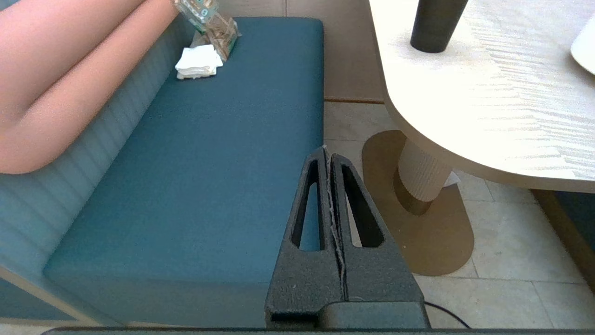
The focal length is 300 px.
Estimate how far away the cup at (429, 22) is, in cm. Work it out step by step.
Physical size ≈ 6.3 cm
Opposite edges: (415, 19), (455, 28)
Size in pixels = √((455 − 415)² + (28 − 19)²) = 41 px
Depth = focal length × physical size ÷ size in pixels = 300 × 6.3 ÷ 41 = 46.1 cm
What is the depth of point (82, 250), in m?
0.593
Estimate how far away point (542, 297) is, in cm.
98.7
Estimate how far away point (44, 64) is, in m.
0.525
